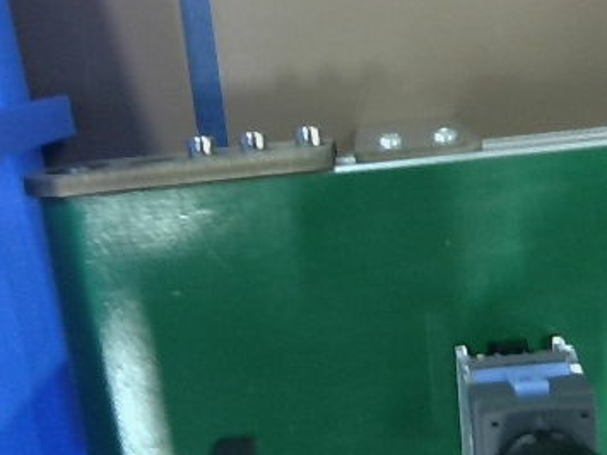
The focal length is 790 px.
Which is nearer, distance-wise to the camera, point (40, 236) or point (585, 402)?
point (585, 402)

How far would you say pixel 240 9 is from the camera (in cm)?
28.6

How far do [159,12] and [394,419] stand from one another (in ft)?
0.536

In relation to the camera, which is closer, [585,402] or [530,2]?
[585,402]

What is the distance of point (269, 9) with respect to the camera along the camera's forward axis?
285 mm

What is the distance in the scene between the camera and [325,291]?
0.772 feet

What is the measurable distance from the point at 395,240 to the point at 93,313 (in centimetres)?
9.1

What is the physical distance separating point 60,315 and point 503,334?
131 millimetres

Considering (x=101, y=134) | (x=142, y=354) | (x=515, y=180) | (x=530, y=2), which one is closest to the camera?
(x=515, y=180)

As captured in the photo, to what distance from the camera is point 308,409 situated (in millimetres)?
243

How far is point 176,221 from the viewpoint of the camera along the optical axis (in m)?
0.234

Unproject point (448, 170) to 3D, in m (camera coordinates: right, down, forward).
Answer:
(0.042, -0.016, 0.224)

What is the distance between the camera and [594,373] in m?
0.234

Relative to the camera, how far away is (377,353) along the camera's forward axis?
238 mm

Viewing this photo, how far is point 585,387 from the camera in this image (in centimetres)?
20.7

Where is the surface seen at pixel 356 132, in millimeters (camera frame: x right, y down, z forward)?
(19, -34, 284)

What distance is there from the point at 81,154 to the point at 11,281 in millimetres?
79

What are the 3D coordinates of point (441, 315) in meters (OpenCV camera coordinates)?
(0.041, 0.026, 0.234)

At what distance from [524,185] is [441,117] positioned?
0.072 meters

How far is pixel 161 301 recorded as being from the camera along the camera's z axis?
0.786ft

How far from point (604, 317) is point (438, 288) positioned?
5.1cm

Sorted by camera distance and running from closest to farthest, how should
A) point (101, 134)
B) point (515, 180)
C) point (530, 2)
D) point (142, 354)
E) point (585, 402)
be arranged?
point (585, 402)
point (515, 180)
point (142, 354)
point (530, 2)
point (101, 134)

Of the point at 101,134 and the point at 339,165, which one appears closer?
the point at 339,165
